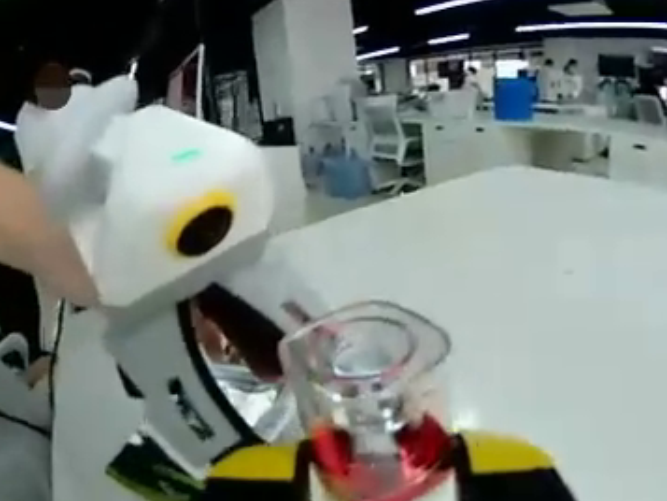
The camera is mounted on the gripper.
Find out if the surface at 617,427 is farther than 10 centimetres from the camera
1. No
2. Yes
2. Yes

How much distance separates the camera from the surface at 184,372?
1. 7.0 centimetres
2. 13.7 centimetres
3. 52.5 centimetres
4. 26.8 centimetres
2. 13.7 centimetres

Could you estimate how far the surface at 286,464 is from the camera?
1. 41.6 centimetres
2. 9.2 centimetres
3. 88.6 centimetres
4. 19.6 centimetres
2. 9.2 centimetres

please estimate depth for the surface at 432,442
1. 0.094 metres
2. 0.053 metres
1. 0.094 metres

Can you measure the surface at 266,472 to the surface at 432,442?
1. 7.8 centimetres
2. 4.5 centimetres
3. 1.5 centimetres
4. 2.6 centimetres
2. 4.5 centimetres

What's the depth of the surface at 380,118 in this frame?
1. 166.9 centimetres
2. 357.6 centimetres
2. 357.6 centimetres

